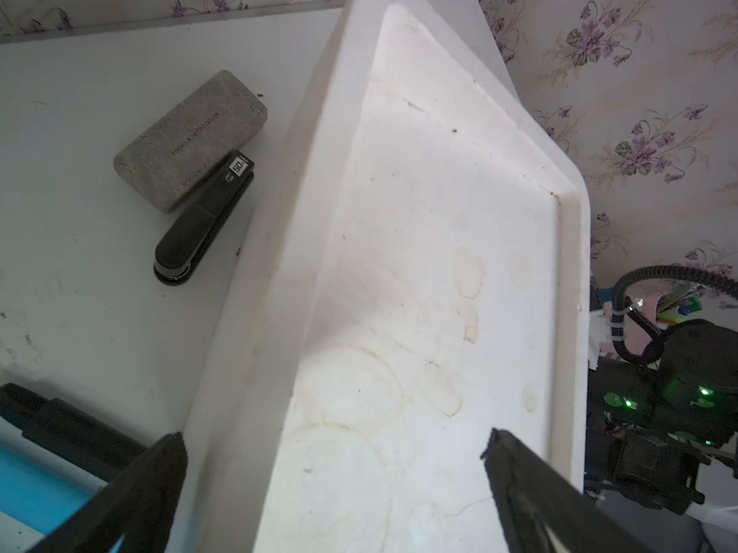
Operator: Given 0.04 m, is point (276, 379) nearer the camera than that? Reply YES or NO.
Robot: NO
Operator: Given 0.06 m, is point (386, 249) nearer the camera than that? Reply YES or NO.
Robot: NO
Operator: Given 0.2 m, is point (32, 174) nearer the camera than that? Reply YES or NO.
Robot: NO
Operator: Given 0.3 m, is point (372, 437) nearer the camera than that? Reply YES or NO.
Robot: YES
